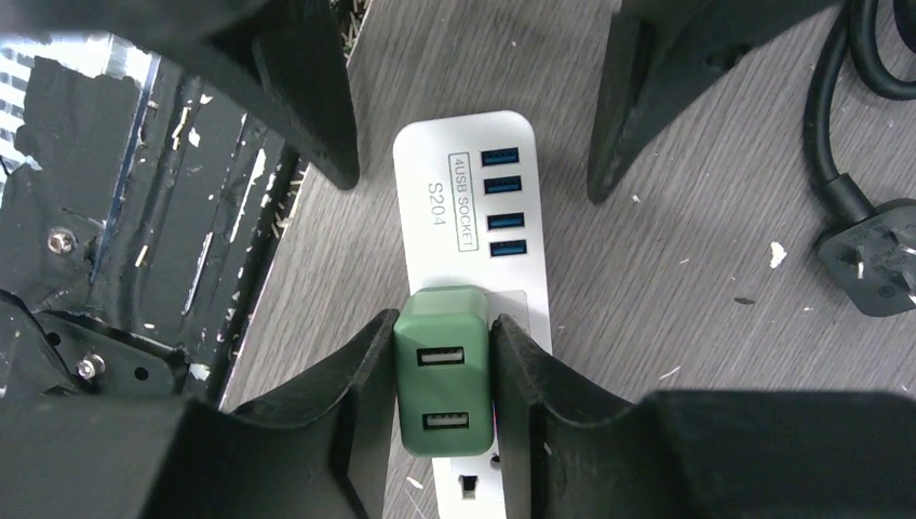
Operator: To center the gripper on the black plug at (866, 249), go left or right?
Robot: Right
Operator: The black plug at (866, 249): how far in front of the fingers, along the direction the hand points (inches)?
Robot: 1.1 inches
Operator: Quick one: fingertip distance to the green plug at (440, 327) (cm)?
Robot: 2.8 centimetres
